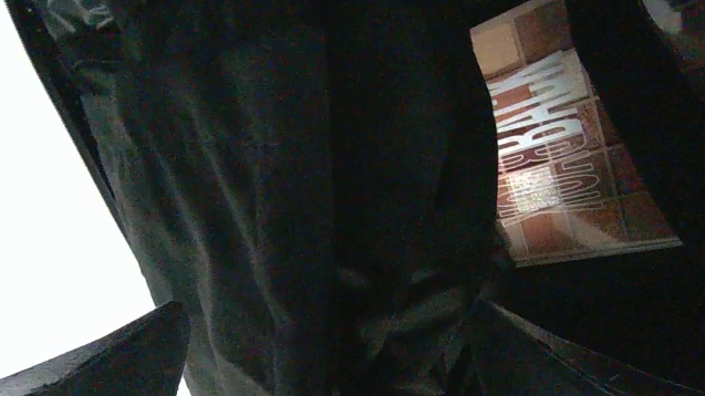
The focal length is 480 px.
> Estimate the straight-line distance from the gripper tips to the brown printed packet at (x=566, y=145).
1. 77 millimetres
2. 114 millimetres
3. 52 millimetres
2.
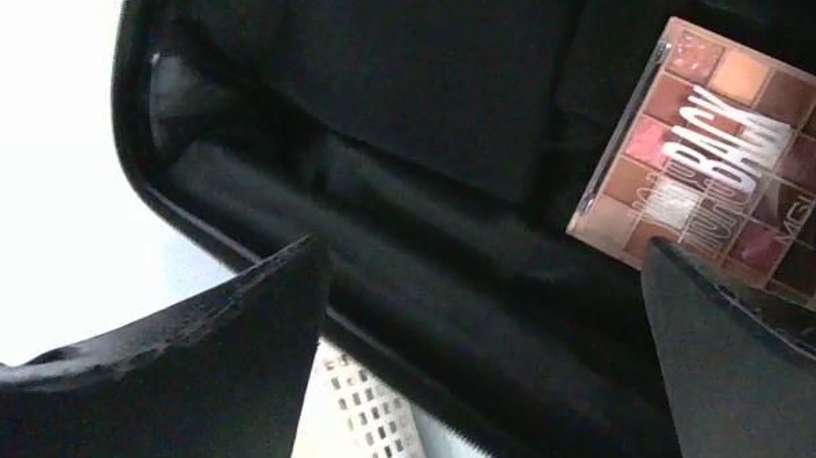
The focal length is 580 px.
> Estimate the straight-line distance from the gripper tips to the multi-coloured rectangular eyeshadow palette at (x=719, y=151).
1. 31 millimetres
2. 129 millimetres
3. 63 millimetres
2.
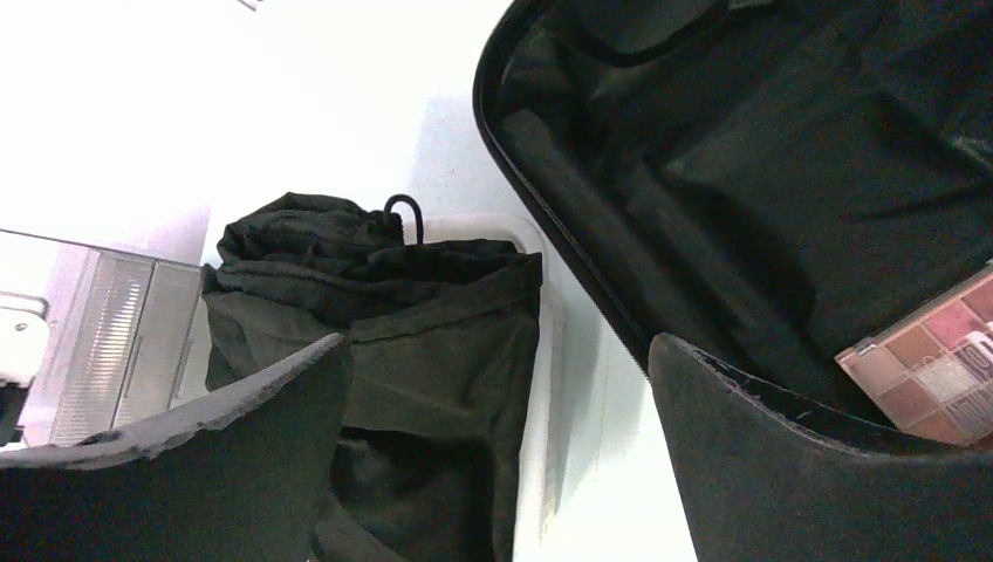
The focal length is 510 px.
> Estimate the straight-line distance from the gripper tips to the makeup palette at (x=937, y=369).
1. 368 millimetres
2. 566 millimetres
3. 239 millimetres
3.
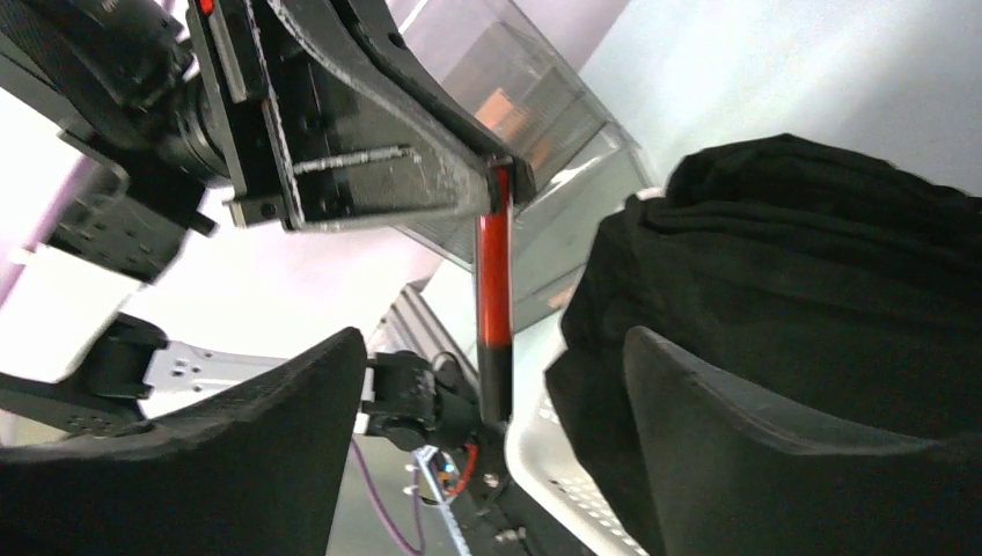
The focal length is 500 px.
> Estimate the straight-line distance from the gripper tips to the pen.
28 millimetres
